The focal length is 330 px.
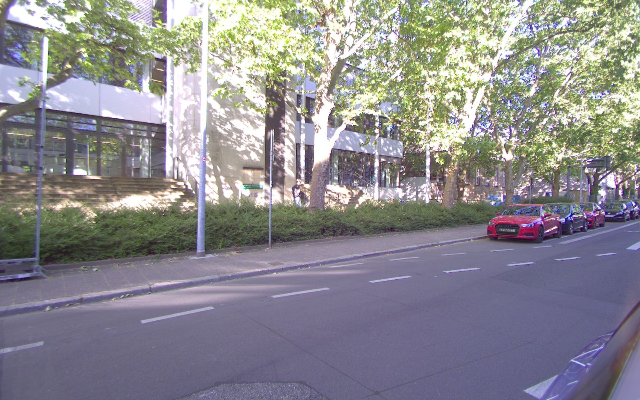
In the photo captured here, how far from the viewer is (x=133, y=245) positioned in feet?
23.9

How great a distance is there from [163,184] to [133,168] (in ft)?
29.3

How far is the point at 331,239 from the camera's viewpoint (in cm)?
1088

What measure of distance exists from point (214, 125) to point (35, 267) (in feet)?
38.6

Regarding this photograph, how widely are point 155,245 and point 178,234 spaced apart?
63 cm

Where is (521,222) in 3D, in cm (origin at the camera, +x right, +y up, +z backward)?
(747, -93, -1200)

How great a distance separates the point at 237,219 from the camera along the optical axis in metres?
9.61

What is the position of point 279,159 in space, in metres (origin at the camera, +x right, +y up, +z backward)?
(-2.09, 2.04, -19.20)

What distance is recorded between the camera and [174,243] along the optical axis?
7928mm

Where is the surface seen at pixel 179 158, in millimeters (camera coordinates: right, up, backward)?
(-6968, 1864, -16872)

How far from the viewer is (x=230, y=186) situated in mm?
17253

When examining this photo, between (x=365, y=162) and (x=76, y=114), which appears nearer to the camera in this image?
(x=76, y=114)

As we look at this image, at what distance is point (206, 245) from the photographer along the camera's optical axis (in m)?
8.40

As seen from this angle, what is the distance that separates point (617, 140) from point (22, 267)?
146 ft

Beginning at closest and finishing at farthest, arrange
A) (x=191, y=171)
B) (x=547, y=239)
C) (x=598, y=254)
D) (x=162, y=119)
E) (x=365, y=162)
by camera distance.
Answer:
(x=598, y=254) < (x=547, y=239) < (x=191, y=171) < (x=162, y=119) < (x=365, y=162)

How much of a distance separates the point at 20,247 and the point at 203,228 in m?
3.53

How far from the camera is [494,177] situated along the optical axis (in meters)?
55.4

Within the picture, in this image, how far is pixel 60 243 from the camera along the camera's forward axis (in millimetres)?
6436

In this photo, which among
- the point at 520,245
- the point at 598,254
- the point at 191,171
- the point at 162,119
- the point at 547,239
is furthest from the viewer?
the point at 162,119

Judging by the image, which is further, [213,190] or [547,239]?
[213,190]

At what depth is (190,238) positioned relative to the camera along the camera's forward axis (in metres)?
8.23

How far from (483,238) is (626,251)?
430 centimetres

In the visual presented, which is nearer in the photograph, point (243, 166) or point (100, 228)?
point (100, 228)
